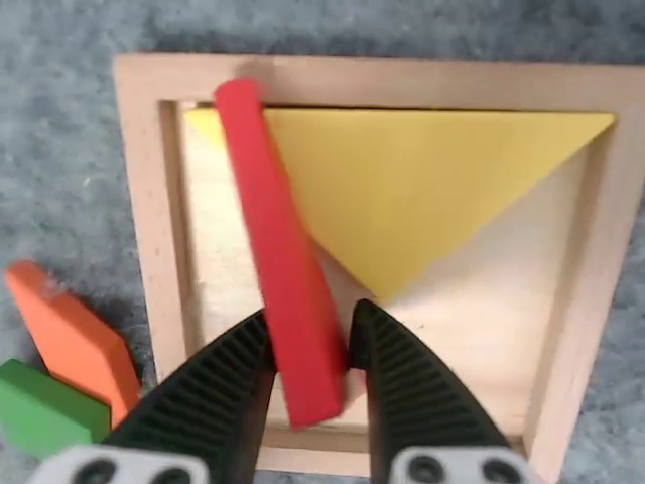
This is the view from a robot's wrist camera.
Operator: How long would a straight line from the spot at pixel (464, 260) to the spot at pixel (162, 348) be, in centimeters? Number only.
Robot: 9.2
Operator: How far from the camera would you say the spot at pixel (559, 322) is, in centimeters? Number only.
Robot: 12.3
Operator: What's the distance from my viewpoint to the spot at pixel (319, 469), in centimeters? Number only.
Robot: 15.0
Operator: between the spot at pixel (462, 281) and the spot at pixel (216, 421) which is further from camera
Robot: spot at pixel (462, 281)
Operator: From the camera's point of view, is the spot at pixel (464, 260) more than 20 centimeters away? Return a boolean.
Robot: false
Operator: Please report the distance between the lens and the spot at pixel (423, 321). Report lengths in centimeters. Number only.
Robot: 13.3
